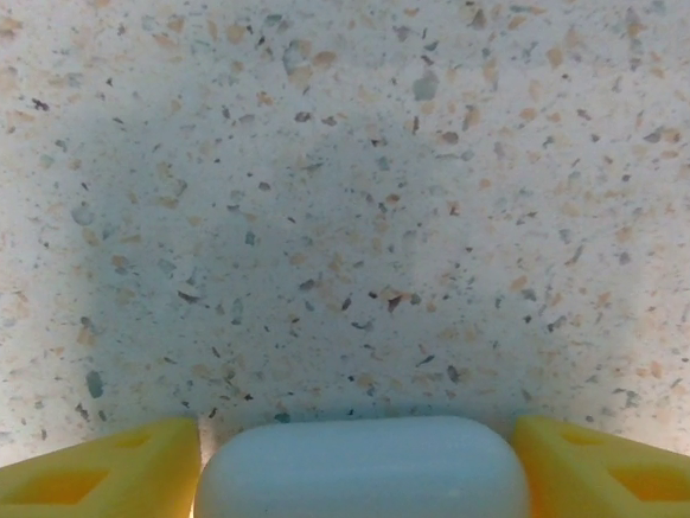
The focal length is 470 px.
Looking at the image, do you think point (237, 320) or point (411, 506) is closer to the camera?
point (411, 506)

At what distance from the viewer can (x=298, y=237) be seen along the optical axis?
0.286 feet

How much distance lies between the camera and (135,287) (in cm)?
8.9

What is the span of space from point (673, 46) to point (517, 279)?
0.160ft

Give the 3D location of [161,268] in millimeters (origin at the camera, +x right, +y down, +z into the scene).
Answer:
(-35, 2, 88)

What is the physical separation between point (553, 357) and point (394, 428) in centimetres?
3.6

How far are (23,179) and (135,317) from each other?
0.107 ft

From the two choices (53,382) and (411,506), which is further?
(53,382)

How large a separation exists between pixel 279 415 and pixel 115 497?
0.035 m

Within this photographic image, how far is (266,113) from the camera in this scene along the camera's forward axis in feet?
0.275

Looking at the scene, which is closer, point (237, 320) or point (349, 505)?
point (349, 505)

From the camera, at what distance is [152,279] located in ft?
0.290

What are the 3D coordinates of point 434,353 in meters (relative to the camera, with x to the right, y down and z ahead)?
(0.018, 0.019, 0.090)

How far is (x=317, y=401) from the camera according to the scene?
9.2 cm

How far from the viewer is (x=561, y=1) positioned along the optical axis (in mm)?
81

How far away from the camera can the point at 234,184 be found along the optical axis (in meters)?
0.086

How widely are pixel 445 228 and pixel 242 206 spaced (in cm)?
3.8

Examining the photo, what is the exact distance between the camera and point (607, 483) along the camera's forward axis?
0.208ft

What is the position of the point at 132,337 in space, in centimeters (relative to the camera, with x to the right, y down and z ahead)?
(-4.2, 1.5, 9.0)

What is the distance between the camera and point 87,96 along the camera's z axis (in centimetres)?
8.3
